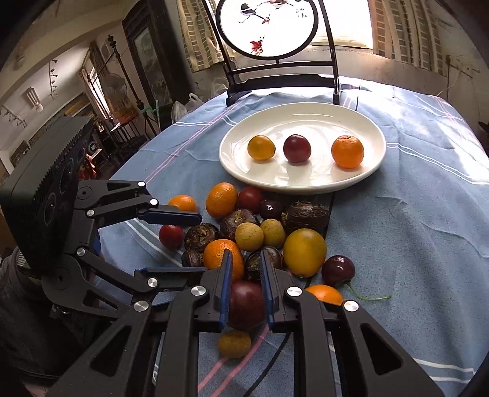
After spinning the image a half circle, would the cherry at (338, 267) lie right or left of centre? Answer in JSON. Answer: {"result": "left"}
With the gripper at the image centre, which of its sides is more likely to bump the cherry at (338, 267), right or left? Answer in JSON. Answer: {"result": "right"}
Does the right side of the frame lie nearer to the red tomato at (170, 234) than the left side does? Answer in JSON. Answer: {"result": "no"}
